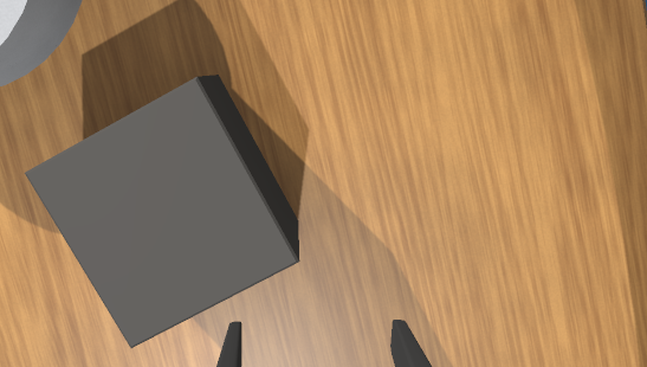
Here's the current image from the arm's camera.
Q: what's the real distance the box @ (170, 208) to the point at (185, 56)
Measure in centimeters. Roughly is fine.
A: Close to 7 cm.
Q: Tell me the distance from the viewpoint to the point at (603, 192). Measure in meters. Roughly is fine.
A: About 0.27 m from the camera.
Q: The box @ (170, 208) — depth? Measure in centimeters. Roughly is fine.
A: The depth is 20 cm.
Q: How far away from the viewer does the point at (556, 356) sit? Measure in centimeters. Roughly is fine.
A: Roughly 28 cm from the viewpoint.
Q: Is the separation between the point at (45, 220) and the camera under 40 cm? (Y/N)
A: Y
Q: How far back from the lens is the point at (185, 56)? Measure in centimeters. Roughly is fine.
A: Roughly 25 cm from the viewpoint.
